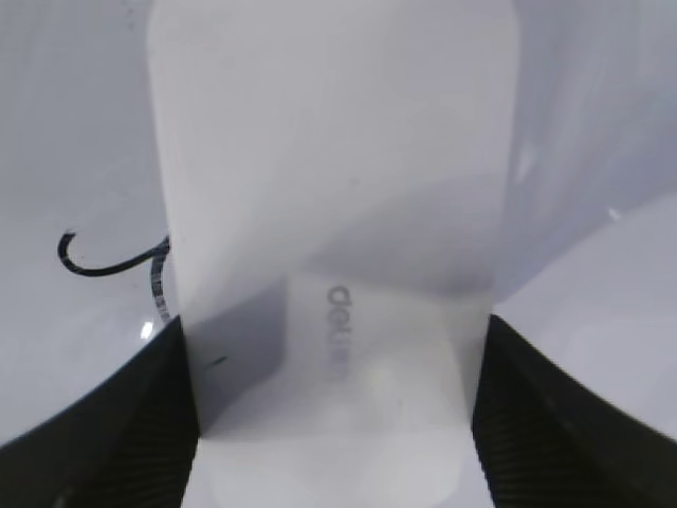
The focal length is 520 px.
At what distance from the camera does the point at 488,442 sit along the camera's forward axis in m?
0.104

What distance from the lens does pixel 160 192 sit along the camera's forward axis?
0.128 metres

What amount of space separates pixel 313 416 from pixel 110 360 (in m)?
0.072

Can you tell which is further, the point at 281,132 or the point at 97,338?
the point at 97,338

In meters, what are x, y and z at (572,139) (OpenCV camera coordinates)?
(0.055, -0.023, 0.125)

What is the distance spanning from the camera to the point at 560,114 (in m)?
0.122

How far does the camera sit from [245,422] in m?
0.110

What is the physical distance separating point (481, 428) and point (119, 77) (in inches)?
4.27

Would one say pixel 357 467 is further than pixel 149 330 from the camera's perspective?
No

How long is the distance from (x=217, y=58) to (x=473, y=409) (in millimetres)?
86

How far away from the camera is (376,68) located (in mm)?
82

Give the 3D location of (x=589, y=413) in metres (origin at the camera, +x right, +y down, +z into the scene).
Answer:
(0.038, 0.027, 0.079)

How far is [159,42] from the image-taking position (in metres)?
0.080

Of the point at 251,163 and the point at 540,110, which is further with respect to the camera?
the point at 540,110

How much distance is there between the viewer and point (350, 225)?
9.1cm

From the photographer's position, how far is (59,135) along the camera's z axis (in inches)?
4.80

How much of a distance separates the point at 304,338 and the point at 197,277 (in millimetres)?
23
